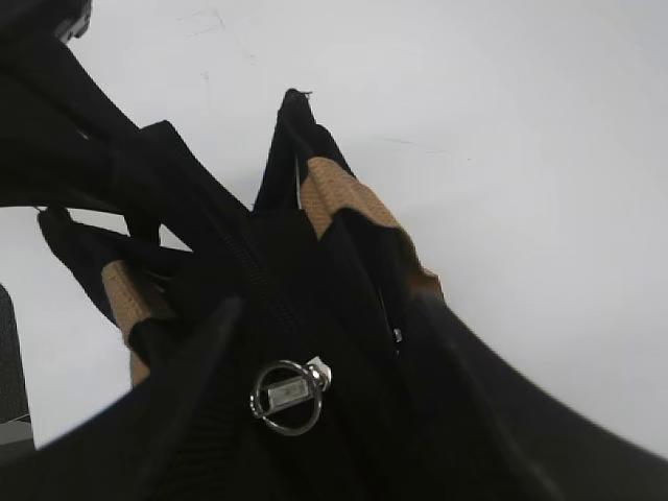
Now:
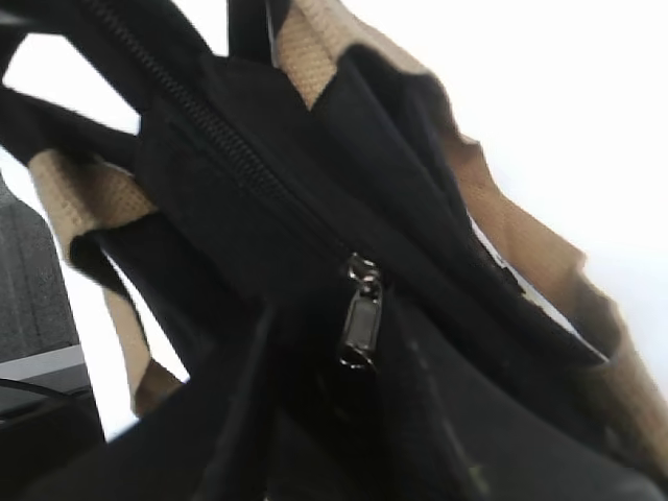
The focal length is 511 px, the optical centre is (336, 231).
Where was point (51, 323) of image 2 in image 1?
out of view
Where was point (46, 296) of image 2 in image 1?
out of view
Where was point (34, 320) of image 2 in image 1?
out of view
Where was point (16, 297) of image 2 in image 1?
out of view
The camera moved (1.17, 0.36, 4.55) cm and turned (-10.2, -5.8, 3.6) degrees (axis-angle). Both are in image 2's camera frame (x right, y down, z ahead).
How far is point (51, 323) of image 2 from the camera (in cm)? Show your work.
Same point in image 1: out of view, so can't triangulate
Estimated depth ≈ 118.5 cm
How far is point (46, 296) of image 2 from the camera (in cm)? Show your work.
Same point in image 1: out of view, so can't triangulate
Estimated depth ≈ 120.1 cm
